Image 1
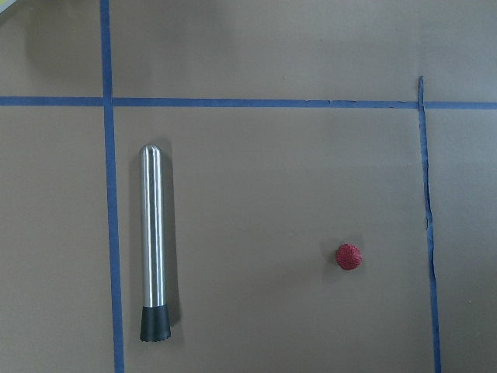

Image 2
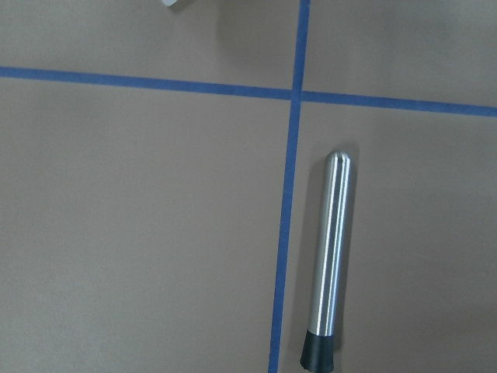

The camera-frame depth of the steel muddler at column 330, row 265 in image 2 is 34.1cm.
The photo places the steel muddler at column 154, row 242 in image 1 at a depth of 38.9cm.
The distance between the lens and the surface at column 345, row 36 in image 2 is 34.4cm.
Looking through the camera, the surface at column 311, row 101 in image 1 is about 45.4cm away.
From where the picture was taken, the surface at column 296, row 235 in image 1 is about 44.3cm away.
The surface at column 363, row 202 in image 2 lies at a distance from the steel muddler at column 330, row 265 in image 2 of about 7.0cm.
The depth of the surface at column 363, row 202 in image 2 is 35.5cm.
